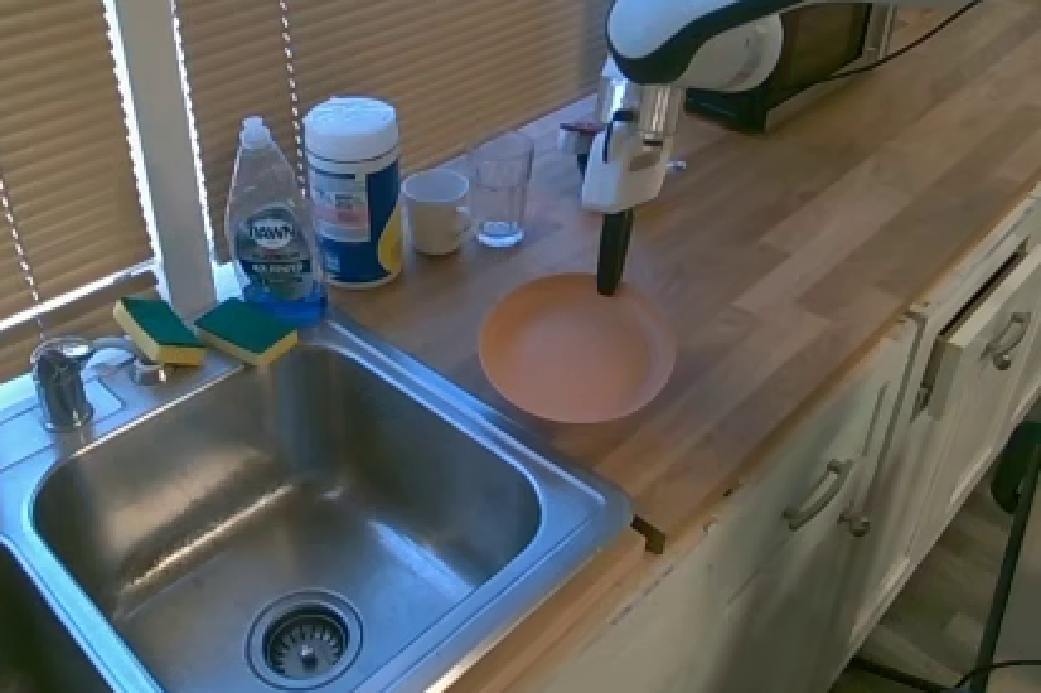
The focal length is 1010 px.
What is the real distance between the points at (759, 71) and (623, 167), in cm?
15.1
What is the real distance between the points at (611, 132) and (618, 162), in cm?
2.9
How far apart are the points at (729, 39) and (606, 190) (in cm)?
17.7
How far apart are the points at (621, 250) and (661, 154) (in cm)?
12.9
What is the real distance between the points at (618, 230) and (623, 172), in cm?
9.5
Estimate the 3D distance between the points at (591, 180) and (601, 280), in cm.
14.6
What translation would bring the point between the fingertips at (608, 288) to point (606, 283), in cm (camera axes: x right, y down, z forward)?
-0.4, -0.6, -0.9
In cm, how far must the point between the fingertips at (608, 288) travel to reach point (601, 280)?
1.4
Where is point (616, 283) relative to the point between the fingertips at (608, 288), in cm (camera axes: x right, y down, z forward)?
0.5, -0.6, -1.4
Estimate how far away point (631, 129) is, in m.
0.997
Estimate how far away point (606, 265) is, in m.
1.056
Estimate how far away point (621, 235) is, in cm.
103.8
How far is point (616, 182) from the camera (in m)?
0.952
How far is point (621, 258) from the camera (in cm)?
105.0
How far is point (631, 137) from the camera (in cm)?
96.5
